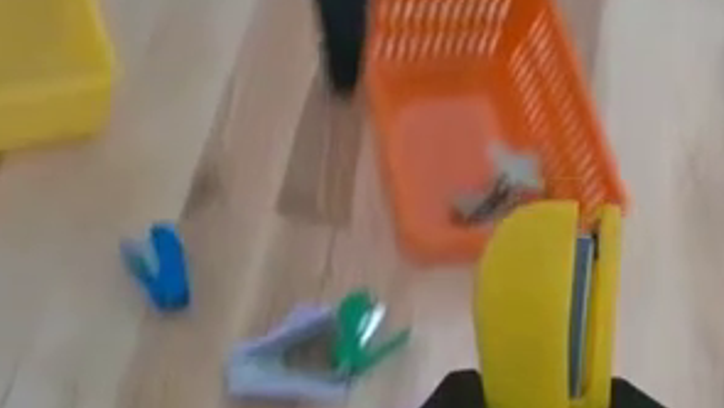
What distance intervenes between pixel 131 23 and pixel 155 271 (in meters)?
0.155

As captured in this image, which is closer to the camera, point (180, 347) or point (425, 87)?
point (180, 347)

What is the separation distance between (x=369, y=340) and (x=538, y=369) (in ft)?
0.964

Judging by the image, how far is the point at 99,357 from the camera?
0.372 meters

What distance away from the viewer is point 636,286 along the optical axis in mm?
424

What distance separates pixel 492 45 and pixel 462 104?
0.040 m

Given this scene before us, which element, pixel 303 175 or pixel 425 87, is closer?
pixel 303 175

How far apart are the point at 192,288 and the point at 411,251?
4.28 inches

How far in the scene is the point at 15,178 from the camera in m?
0.408

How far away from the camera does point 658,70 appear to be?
0.502 metres

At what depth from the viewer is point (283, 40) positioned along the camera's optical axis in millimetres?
472

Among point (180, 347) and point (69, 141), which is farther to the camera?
point (69, 141)

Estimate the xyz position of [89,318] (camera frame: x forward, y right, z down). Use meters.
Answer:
(0.380, -0.123, 0.053)

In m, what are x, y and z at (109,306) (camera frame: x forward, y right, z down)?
(0.384, -0.116, 0.048)

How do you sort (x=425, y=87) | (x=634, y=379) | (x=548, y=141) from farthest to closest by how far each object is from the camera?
1. (x=425, y=87)
2. (x=548, y=141)
3. (x=634, y=379)

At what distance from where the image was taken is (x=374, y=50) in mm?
454

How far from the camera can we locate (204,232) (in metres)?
0.408

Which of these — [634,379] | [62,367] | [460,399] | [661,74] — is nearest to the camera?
[460,399]

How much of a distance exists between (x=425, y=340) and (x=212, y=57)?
196 mm

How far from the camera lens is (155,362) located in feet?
1.225

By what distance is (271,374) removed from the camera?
0.363 metres

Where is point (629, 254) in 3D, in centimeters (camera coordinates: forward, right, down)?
(43.4, 15.1, 2.8)

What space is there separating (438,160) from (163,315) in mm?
167
